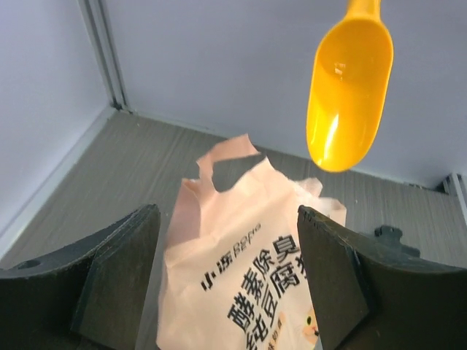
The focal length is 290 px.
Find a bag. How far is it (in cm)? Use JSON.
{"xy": [234, 293], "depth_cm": 22.0}
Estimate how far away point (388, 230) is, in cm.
46.8
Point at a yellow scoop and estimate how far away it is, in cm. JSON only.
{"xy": [354, 54], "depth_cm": 22.4}
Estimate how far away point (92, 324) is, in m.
0.078
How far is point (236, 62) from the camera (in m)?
0.506
